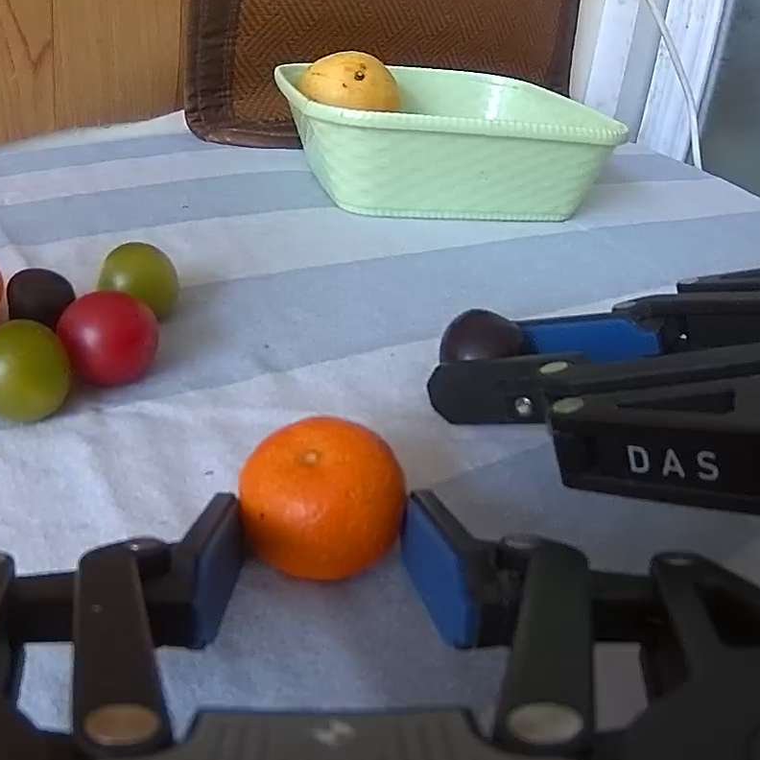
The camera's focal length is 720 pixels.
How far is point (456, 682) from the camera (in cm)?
14.0
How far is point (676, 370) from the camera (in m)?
0.146
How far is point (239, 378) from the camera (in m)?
0.223
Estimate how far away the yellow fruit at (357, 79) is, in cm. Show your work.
True span ≈ 5.7 cm
Edge pixels: (301, 75), (397, 83)
Span in the image = √((397 - 301)² + (83 - 75)²) = 96 px
Depth = focal length × true span / span in the image = 720 × 5.7 / 96 = 42.8 cm
